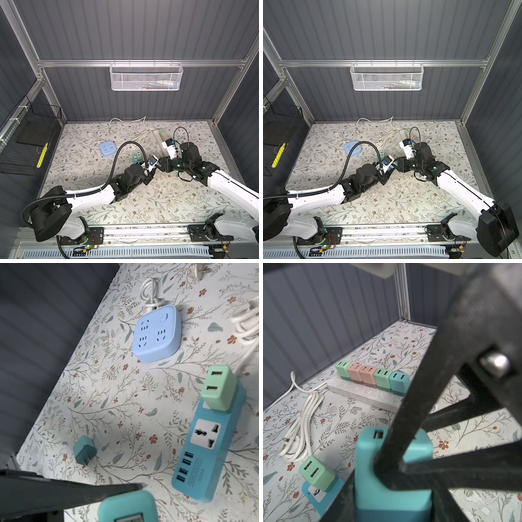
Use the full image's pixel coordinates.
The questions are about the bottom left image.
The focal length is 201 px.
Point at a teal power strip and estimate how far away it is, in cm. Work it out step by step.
Position in the image: (199, 482)
Endpoints: (189, 430), (230, 443)
Apparent size = √((230 − 189)² + (443 − 430)²) = 43 px
Actual size ≈ 5.5 cm
Depth = focal length × actual size ÷ apparent size = 201 × 5.5 ÷ 43 = 25.7 cm
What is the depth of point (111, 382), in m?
0.479
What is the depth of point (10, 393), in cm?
61.3
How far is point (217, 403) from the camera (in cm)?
23.3
